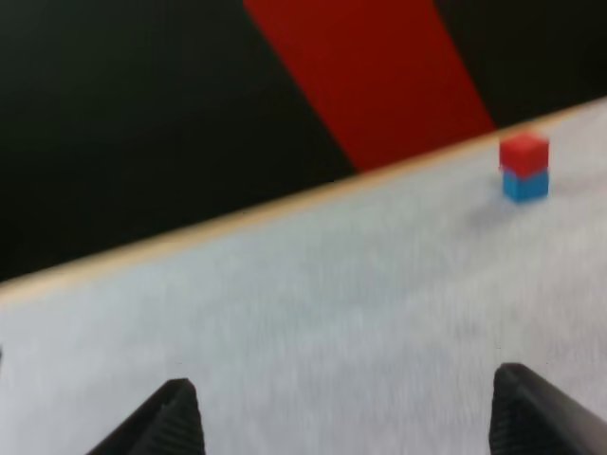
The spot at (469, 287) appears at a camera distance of 58.6 cm.
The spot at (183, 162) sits 107.4 cm from the camera.
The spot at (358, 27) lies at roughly 104.5 cm from the camera.
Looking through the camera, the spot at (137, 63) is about 97.3 cm away.
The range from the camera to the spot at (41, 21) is 90.6 cm.
